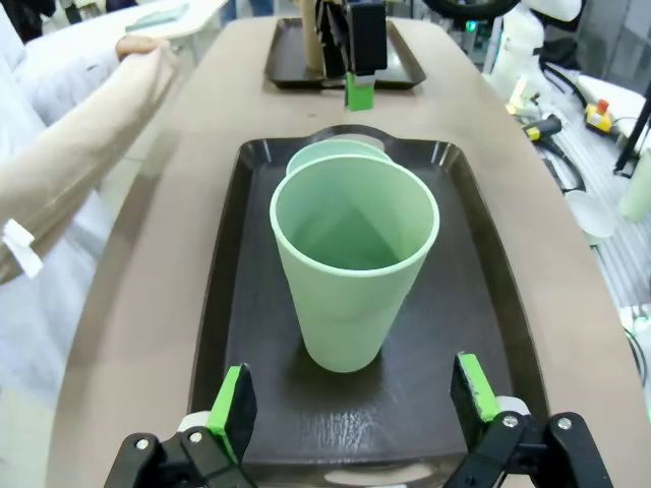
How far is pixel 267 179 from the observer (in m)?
0.445

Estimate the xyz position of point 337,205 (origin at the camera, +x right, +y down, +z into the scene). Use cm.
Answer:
(0.7, -2.8, 23.5)

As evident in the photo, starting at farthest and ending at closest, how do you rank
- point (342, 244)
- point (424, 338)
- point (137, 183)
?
1. point (137, 183)
2. point (424, 338)
3. point (342, 244)

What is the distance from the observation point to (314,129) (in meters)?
0.520

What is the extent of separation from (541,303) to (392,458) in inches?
8.79

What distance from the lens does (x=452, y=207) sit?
0.417 m

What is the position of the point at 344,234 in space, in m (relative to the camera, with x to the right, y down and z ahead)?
(0.013, -0.011, 0.256)

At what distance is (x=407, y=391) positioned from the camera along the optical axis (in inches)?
11.23

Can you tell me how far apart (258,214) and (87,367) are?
0.804 feet

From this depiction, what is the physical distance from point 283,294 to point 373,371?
4.34 inches

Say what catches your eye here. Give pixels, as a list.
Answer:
- mint tumbler (355, 265)

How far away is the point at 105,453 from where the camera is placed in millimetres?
240

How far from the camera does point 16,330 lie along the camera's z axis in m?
0.287

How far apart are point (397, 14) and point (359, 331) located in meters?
2.426

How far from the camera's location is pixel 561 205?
433 millimetres

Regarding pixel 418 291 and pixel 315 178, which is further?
pixel 418 291

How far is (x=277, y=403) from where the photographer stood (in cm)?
27.8

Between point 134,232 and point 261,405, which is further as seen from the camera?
point 134,232
